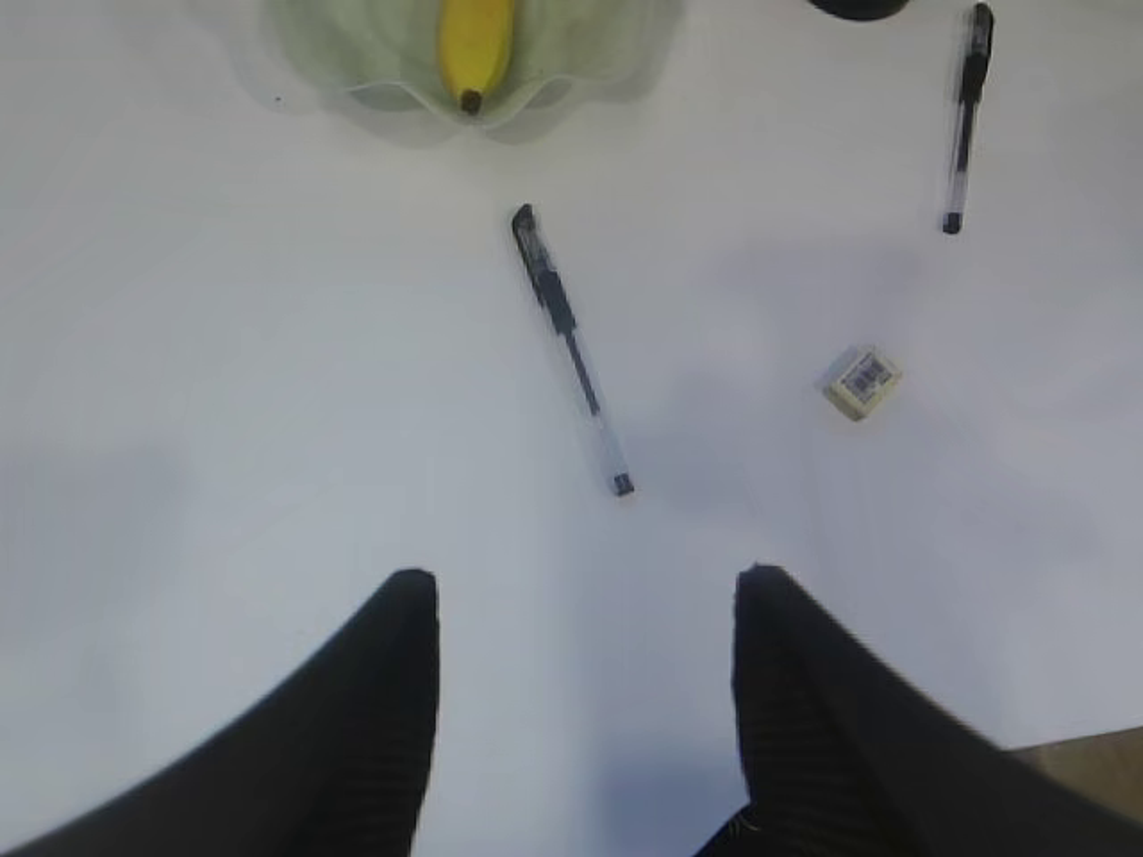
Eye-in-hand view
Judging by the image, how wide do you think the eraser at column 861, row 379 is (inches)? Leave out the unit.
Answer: 0.9
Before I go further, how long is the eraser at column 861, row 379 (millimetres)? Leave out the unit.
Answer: 34
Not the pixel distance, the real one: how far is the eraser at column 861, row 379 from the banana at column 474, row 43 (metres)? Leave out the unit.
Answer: 0.243
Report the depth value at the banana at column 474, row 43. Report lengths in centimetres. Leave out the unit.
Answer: 41.3
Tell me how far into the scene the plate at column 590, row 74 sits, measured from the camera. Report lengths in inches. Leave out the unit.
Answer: 18.3
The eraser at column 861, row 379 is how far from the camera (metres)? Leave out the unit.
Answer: 0.425
